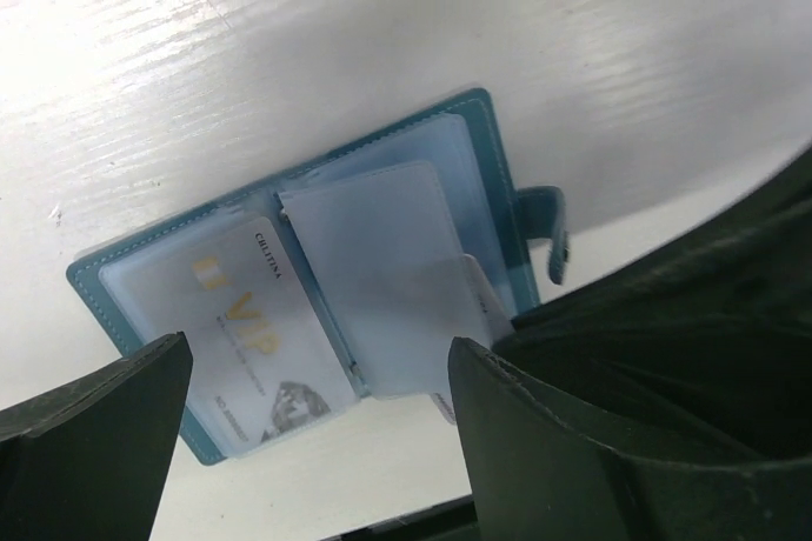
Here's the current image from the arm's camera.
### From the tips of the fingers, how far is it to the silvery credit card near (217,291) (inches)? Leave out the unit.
2.0

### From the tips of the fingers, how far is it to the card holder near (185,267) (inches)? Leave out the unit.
2.3

